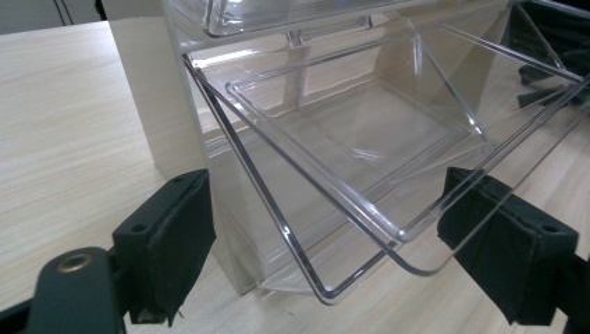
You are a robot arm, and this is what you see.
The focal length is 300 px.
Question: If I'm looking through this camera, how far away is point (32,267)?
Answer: It's about 16.5 cm away.

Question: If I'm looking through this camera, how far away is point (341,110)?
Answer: It's about 29.8 cm away.

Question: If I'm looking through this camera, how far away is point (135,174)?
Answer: It's about 21.7 cm away.

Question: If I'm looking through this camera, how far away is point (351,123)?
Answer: It's about 28.5 cm away.

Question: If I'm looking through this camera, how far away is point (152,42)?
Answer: It's about 11.3 cm away.

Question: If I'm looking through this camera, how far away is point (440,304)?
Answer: It's about 17.4 cm away.

